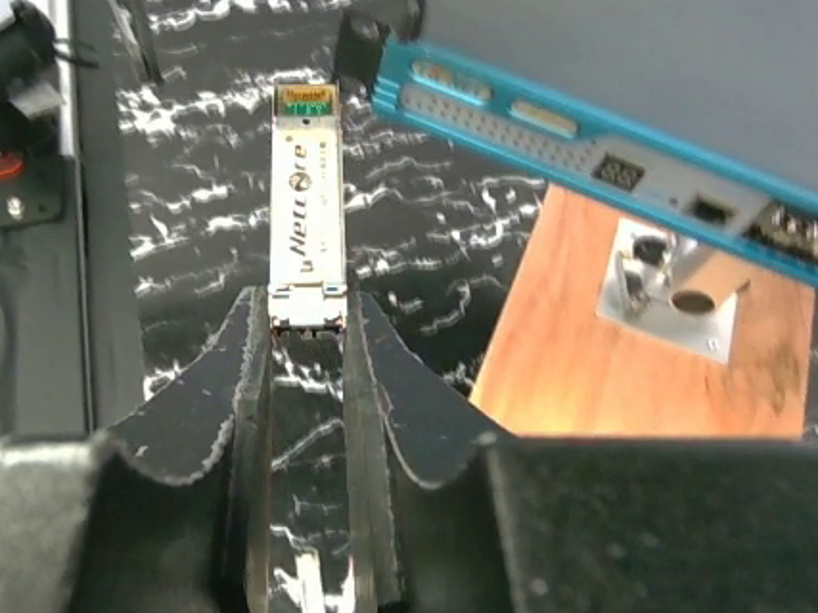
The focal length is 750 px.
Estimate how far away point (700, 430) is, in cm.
52.3
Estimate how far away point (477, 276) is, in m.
0.605
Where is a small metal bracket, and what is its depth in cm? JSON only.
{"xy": [633, 297], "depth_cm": 57.5}
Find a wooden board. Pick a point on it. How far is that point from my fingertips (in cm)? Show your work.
Where the fingertips would meet: pixel (310, 307), depth: about 14.9 cm
Wooden board: pixel (566, 372), depth: about 54.5 cm
Forward = object depth - fingertip depth = 54.5 - 14.9 = 39.6 cm
Right of the fingertips: about 18.1 cm
Down from the fingertips: about 9.9 cm
Straight-line distance = sqrt(forward^2 + right^2 + down^2) = sqrt(39.6^2 + 18.1^2 + 9.9^2) = 44.7 cm
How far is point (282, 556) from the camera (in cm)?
47.9
